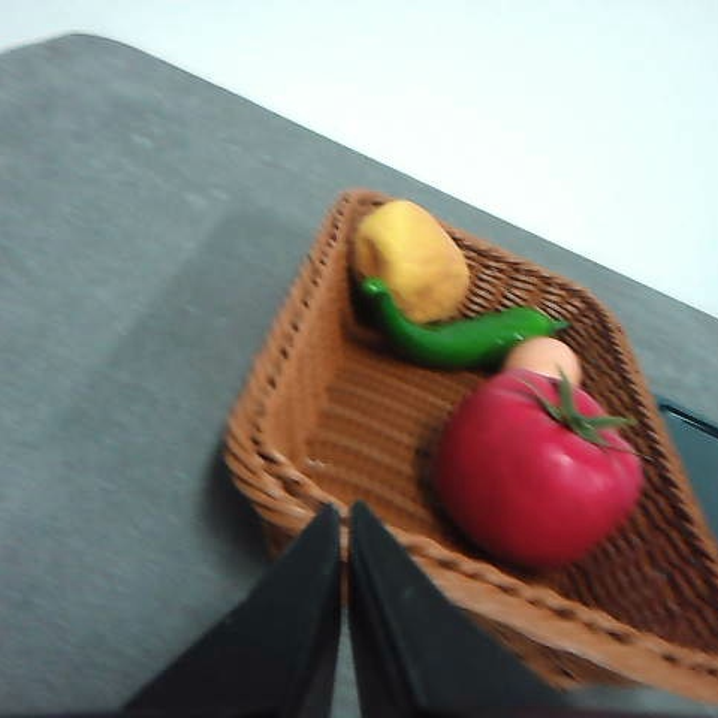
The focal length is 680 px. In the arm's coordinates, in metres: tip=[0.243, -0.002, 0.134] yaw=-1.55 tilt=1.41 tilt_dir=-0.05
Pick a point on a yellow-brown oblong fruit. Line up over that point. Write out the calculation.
Yellow-brown oblong fruit: pixel (412, 261)
Where the gripper would land: below the image
Offset right in the image ≈ 0.052 m
Offset up in the image ≈ 0.243 m
Image right, in the arm's axes = (cos(yaw), sin(yaw)) = (cos(-1.55), sin(-1.55)) = (0.021, -1.000)
Image up, in the arm's axes = (-sin(yaw), cos(yaw)) = (1.000, 0.021)
Move = offset right × image right + offset up × image up = 0.052 × (0.021, -1.000) + 0.243 × (1.000, 0.021) = (0.244, -0.047) m
New position = tip + move = (0.243, -0.002) + (0.244, -0.047) = (0.487, -0.049) m
Length of the move = √(0.244² + (-0.047)²) = 0.248 m
Lined up to begin with (within 0.02 m)? 0.248 ≥ 0.02, so no
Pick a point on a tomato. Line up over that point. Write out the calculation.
Tomato: pixel (536, 467)
Where the gripper would land: below the image
Offset right in the image ≈ 0.094 m
Offset up in the image ≈ 0.105 m
Image right, in the arm's axes = (cos(yaw), sin(yaw)) = (cos(-1.55), sin(-1.55)) = (0.021, -1.000)
Image up, in the arm's axes = (-sin(yaw), cos(yaw)) = (1.000, 0.021)
Move = offset right × image right + offset up × image up = 0.094 × (0.021, -1.000) + 0.105 × (1.000, 0.021) = (0.107, -0.092) m
New position = tip + move = (0.243, -0.002) + (0.107, -0.092) = (0.350, -0.094) m
Length of the move = √(0.107² + (-0.092)²) = 0.141 m
Lined up to begin with (within 0.02 m)? 0.141 ≥ 0.02, so no
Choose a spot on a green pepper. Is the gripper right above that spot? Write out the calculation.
Green pepper: pixel (461, 335)
Where the gripper would land: below the image
Offset right in the image ≈ 0.101 m
Offset up in the image ≈ 0.255 m
Image right, in the arm's axes = (cos(yaw), sin(yaw)) = (cos(-1.55), sin(-1.55)) = (0.021, -1.000)
Image up, in the arm's axes = (-sin(yaw), cos(yaw)) = (1.000, 0.021)
Move = offset right × image right + offset up × image up = 0.101 × (0.021, -1.000) + 0.255 × (1.000, 0.021) = (0.257, -0.096) m
New position = tip + move = (0.243, -0.002) + (0.257, -0.096) = (0.500, -0.098) m
Length of the move = √(0.257² + (-0.096)²) = 0.274 m
Lined up (within 0.02 m)? 0.274 ≥ 0.02, so no
